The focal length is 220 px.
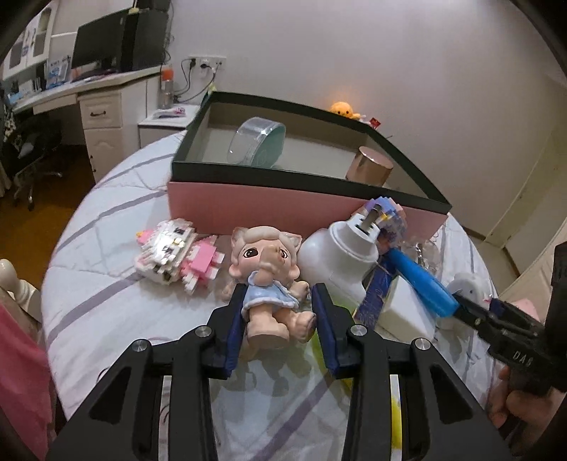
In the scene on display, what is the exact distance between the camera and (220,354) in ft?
0.22

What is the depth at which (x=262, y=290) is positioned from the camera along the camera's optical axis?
0.10 m

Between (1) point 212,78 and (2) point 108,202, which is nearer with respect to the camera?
(2) point 108,202

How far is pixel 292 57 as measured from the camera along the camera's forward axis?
974 mm

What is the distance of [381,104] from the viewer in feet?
3.75

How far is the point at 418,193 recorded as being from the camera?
23.8 centimetres

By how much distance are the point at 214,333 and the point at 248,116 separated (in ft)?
1.04

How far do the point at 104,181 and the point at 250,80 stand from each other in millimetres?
1257

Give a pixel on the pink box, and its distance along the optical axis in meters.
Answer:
[283, 209], 0.152 meters

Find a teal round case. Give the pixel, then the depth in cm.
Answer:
(256, 145), 18.0 cm

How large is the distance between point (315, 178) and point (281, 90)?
1294 mm

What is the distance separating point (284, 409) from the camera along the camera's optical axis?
0.281 ft

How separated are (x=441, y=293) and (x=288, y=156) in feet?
0.76

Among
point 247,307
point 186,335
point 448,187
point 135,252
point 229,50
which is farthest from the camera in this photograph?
point 448,187

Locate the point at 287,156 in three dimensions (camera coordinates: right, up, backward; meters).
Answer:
(0.013, 0.100, -0.274)

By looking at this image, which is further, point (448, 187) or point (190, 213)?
point (448, 187)

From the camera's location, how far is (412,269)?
0.480 ft

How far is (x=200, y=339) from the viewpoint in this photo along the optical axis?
0.07 meters

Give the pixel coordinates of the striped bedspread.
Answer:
[106,283]

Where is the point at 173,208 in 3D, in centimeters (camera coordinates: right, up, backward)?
(-7.1, 1.7, -13.5)

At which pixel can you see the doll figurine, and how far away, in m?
[270, 279], 0.103 m
